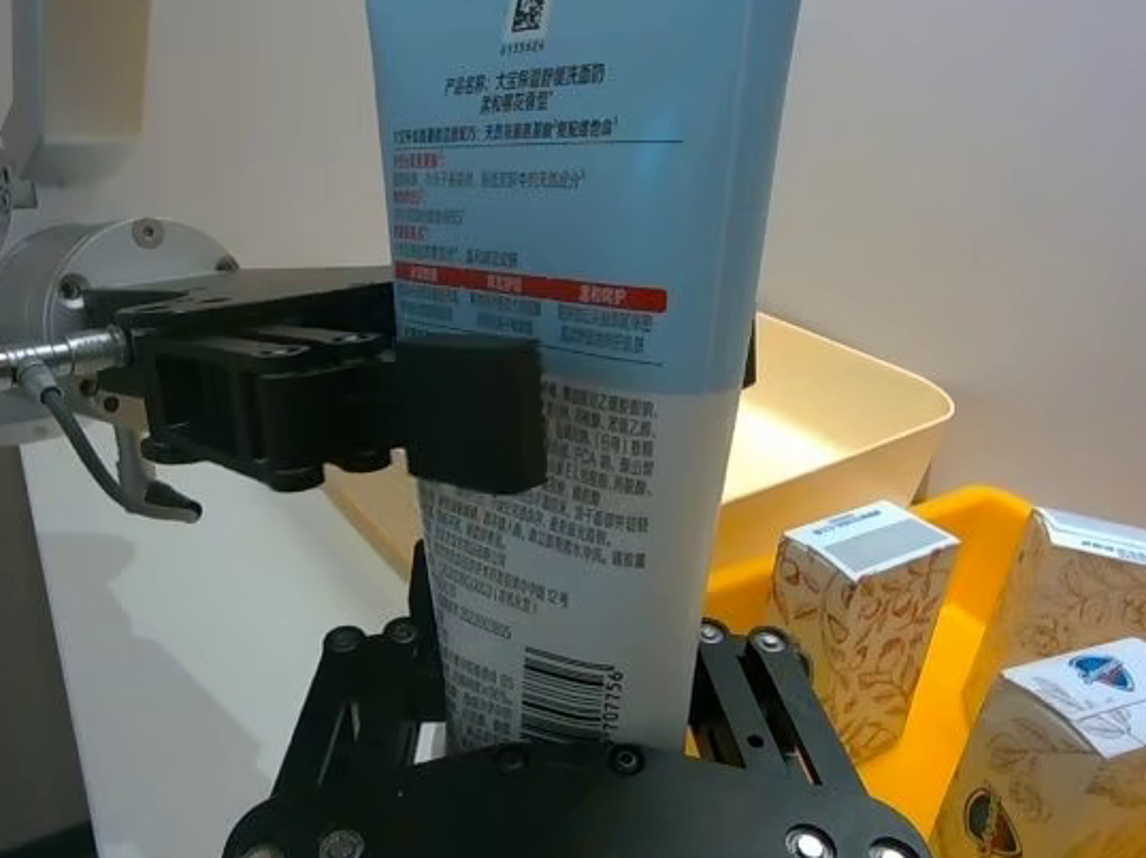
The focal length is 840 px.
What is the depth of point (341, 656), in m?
0.147
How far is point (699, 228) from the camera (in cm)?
9.9
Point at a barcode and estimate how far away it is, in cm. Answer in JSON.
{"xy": [569, 697], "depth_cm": 12.6}
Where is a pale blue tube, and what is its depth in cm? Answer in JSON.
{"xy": [584, 47], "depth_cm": 9.8}
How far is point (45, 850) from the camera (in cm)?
96.6
